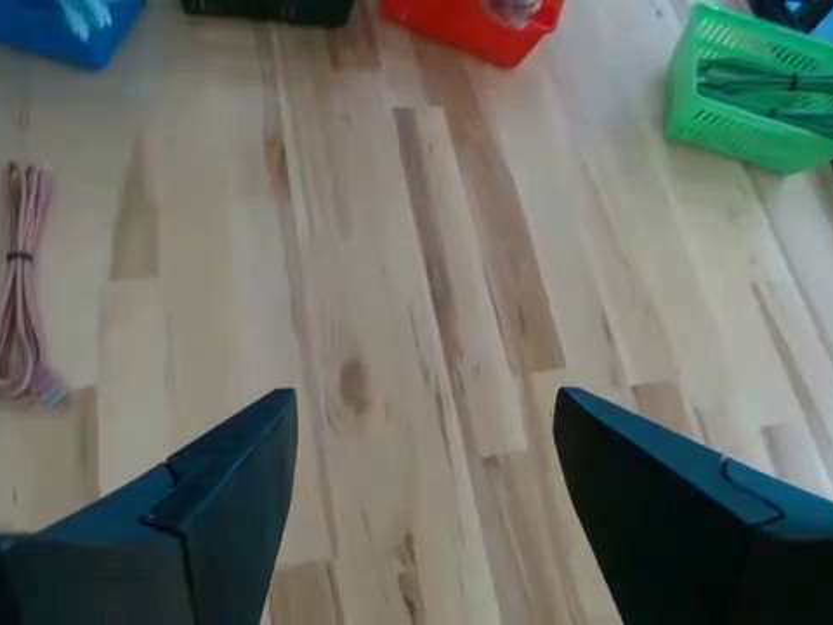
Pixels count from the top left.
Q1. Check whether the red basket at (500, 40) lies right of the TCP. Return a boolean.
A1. true

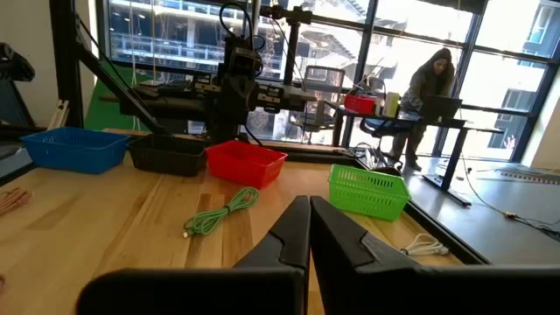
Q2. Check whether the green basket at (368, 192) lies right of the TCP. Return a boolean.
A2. true

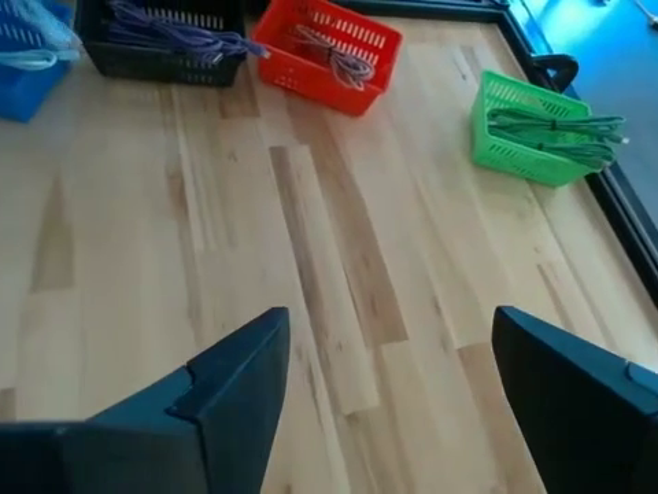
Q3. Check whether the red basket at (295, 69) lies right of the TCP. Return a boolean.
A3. false

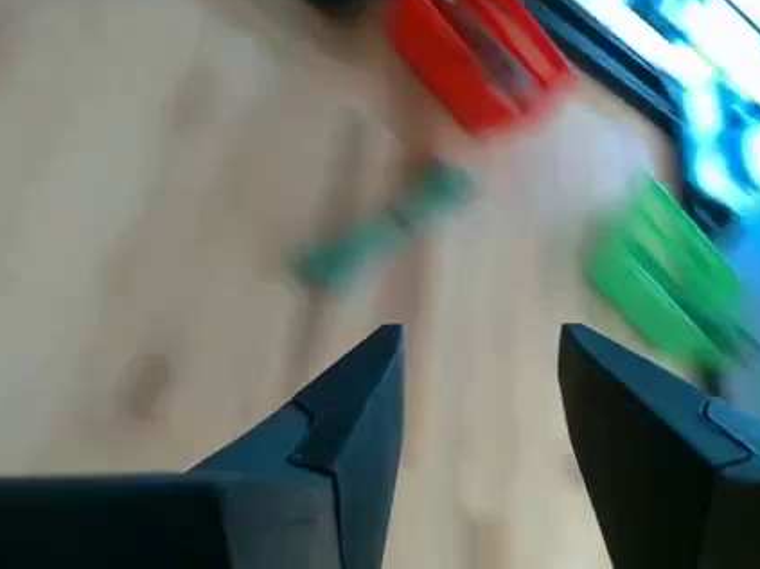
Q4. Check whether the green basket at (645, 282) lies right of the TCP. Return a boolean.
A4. true

